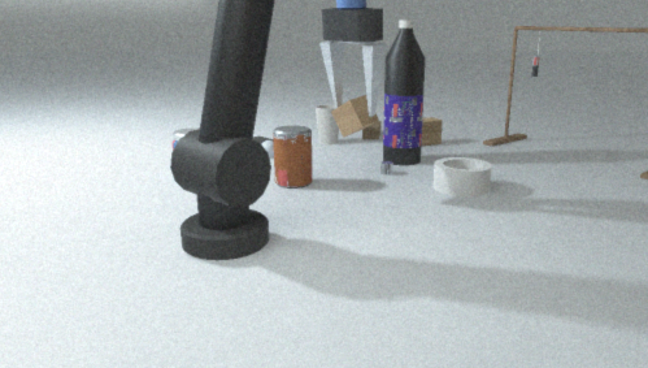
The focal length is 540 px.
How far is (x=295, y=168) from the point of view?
1.024 metres

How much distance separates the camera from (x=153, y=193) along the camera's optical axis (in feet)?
3.353

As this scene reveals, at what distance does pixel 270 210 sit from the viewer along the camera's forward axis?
3.030 feet

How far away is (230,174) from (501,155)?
80.2 centimetres

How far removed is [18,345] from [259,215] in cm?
34.0

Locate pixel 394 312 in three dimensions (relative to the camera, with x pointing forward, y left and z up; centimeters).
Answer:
(59.1, -7.9, -14.3)

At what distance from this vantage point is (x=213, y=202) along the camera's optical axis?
732 mm

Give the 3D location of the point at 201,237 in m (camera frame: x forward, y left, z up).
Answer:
(0.725, 0.161, -0.071)

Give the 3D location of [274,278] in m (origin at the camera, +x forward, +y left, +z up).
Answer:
(0.677, 0.061, -0.119)

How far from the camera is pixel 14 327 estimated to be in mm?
585

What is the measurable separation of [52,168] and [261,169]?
0.673 metres

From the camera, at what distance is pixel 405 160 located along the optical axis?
1.193 metres

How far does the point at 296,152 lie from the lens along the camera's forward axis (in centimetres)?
101.6

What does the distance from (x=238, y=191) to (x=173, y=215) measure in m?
0.234

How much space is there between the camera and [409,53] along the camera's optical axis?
1.131 metres

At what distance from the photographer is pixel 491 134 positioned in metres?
1.520
